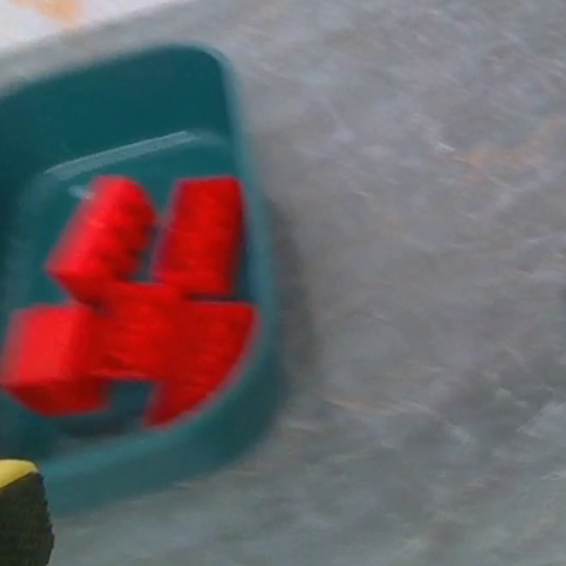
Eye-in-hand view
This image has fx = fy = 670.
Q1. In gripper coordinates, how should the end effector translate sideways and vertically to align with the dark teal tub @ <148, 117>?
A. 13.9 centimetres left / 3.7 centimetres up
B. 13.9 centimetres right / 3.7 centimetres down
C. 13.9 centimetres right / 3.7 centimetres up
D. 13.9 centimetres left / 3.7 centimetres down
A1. D.

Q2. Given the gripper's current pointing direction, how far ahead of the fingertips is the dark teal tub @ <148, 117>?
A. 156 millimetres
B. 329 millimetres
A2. B.

